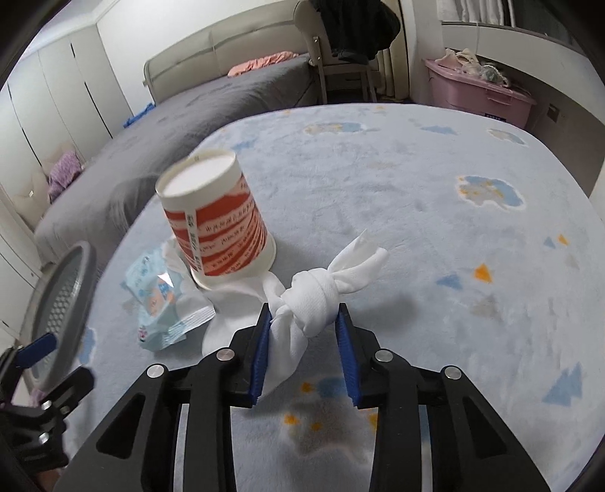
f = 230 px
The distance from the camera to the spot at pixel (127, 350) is 14.8 centimetres.
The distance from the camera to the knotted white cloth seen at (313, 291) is 11.0 centimetres.
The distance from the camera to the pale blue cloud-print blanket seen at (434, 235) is 15.8 centimetres.
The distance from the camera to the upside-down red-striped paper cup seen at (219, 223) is 12.4 centimetres.
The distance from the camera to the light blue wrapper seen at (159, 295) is 14.3 centimetres.
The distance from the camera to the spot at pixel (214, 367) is 6.7 centimetres.
